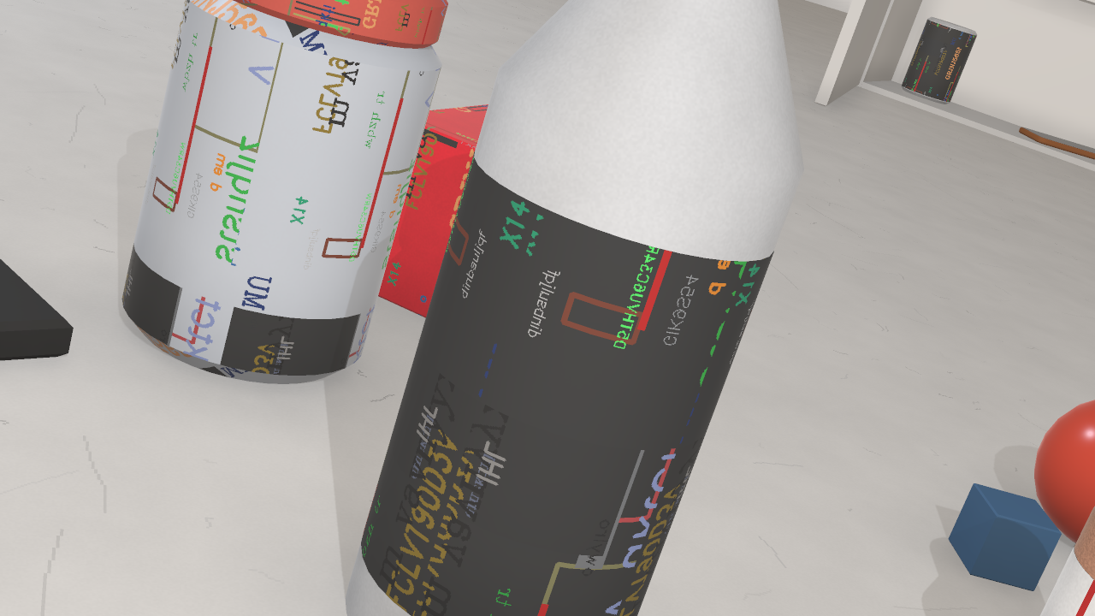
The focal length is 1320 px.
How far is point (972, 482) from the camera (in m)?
0.504
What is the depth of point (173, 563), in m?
0.299
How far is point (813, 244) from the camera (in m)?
0.814
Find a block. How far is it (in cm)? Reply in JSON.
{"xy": [1003, 537], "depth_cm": 41.9}
